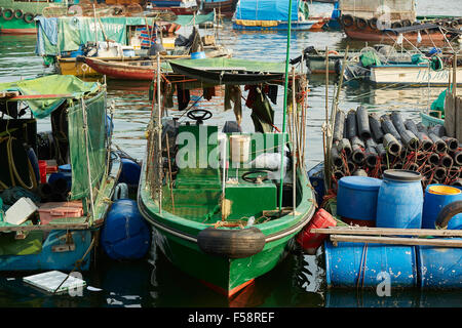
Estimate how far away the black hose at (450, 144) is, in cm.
1236.7
